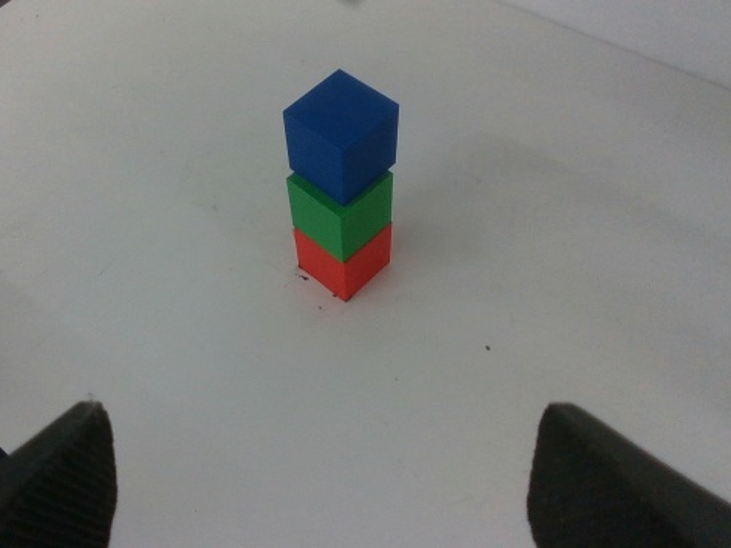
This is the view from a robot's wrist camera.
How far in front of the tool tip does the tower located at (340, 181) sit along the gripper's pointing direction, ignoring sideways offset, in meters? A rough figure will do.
About 0.30 meters, forward only.

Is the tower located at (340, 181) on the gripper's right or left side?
Hmm, right.

